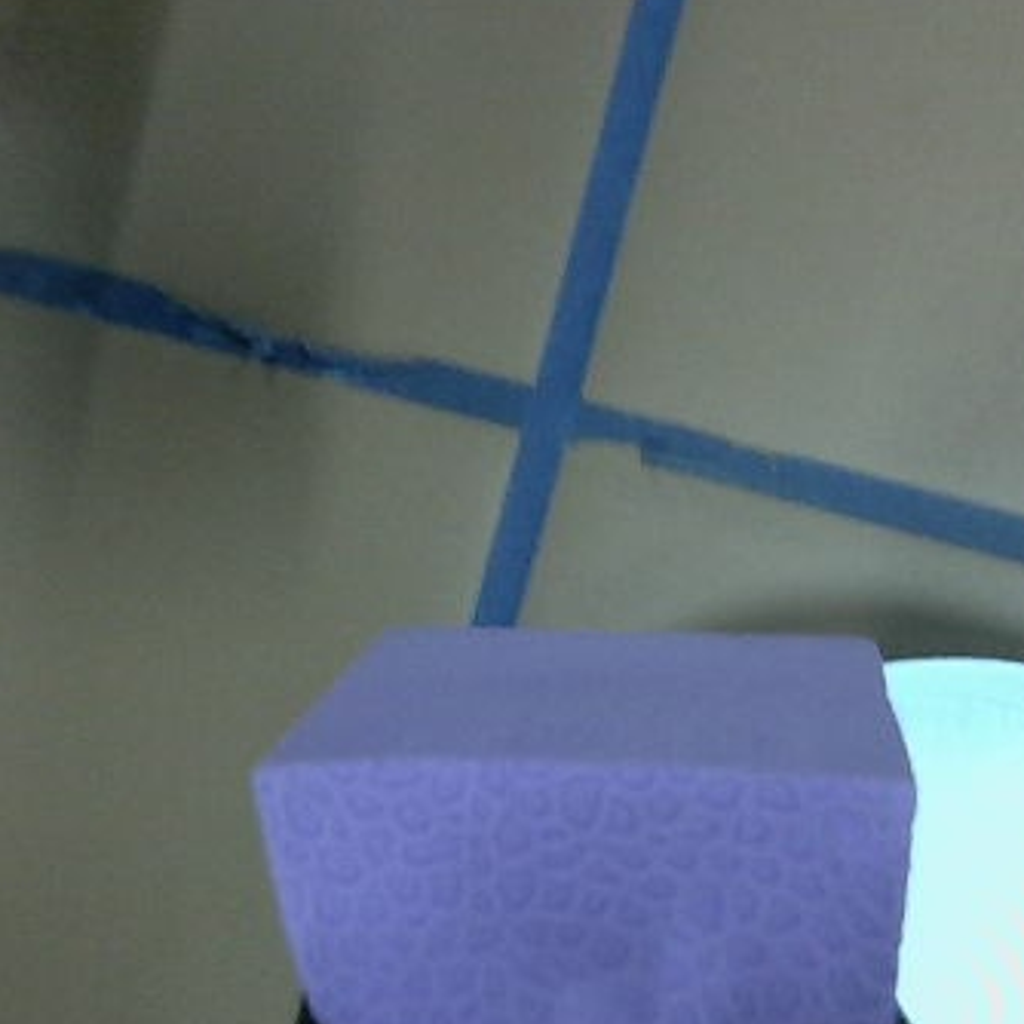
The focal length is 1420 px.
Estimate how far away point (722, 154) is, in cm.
29.2
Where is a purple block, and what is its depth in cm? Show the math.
Pixel: (593, 869)
Endpoints: (295, 955), (893, 955)
Span in pixels = 893 - 295 = 598 px
Physical span ≈ 5.6 cm
Depth = focal length · physical span / span in pixels = 1420 · 5.6 / 598 = 13.3 cm
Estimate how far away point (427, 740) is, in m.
0.135
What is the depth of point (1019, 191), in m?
0.295
